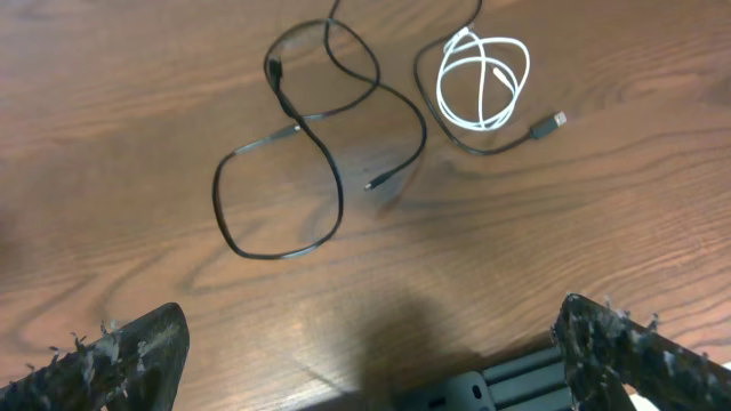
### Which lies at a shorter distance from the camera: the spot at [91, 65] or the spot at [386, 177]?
The spot at [386, 177]

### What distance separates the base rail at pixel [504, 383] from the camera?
Approx. 0.322 metres

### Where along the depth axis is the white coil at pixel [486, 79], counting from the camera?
Approx. 0.437 metres

